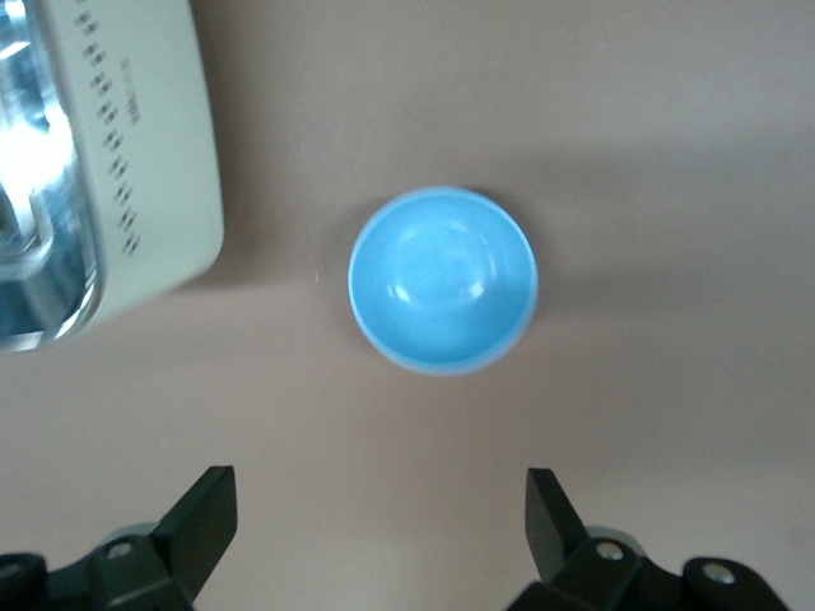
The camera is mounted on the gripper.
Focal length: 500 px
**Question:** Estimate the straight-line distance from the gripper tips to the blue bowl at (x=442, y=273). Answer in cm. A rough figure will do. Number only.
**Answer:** 24

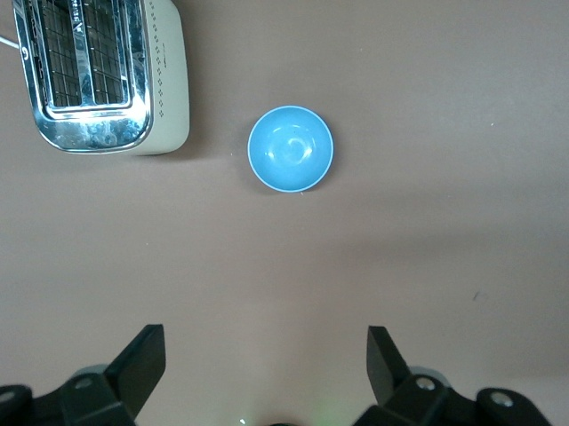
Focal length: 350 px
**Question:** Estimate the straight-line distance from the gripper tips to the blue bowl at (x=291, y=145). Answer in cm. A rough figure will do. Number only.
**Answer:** 45

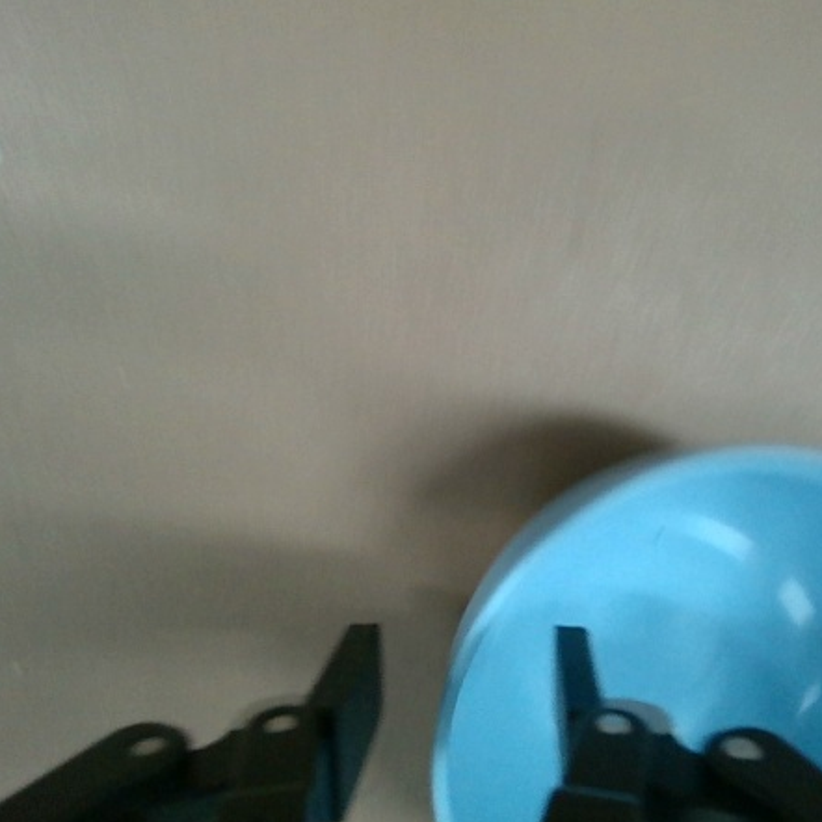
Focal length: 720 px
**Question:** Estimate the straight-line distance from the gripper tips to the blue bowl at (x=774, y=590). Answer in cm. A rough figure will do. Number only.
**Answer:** 9

